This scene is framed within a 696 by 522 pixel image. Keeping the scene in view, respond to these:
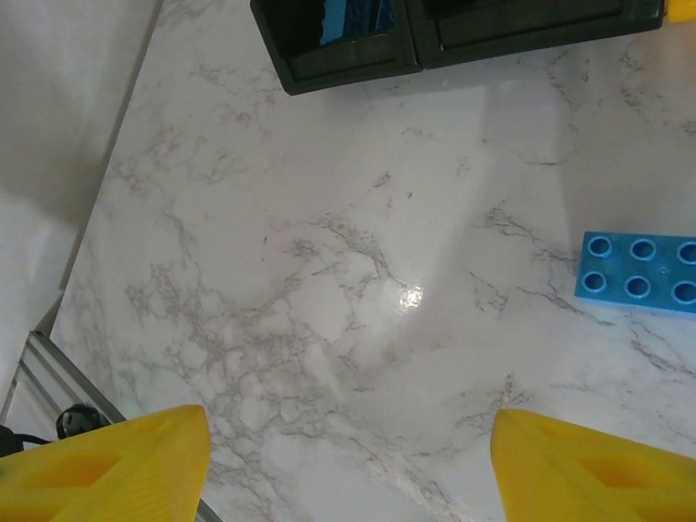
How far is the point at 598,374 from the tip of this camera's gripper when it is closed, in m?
0.157

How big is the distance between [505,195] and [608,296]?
82 millimetres

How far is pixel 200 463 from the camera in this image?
0.293 ft

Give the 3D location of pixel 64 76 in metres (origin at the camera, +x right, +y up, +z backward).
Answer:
(-0.391, 0.260, -0.585)

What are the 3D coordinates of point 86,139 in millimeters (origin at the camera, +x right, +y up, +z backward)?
(-383, 183, -622)

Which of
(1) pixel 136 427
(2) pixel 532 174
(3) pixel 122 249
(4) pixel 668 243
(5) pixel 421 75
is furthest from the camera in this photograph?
(3) pixel 122 249

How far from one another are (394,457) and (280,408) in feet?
0.318

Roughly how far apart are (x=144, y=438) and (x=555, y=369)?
0.634ft

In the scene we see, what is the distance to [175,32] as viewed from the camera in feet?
1.795

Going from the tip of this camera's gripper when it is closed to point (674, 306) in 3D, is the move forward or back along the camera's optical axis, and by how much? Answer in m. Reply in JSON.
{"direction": "forward", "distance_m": 0.077}

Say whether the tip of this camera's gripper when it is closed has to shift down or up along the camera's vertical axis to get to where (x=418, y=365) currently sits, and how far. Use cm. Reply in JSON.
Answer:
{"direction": "down", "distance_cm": 2.4}

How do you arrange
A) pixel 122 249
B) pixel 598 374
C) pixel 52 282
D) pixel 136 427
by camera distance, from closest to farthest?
pixel 136 427 < pixel 598 374 < pixel 122 249 < pixel 52 282

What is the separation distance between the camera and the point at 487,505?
0.213 m

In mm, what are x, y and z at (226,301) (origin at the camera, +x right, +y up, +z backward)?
(-104, -32, -369)

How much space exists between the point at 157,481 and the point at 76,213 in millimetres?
685

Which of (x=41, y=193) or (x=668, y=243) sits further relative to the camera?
(x=41, y=193)

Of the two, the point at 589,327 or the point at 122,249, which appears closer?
the point at 589,327

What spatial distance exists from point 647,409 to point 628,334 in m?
0.033

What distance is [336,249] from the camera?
308 mm

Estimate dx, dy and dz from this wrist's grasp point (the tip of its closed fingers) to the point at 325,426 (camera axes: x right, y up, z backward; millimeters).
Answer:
(-15, -71, -188)

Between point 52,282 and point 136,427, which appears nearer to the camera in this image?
point 136,427

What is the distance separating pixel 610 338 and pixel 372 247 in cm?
14.8

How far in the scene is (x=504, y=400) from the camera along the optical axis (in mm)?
219

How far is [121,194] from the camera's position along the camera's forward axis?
1.766 ft

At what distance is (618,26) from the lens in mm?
194

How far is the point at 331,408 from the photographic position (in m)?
0.282

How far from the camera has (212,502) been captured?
327 mm
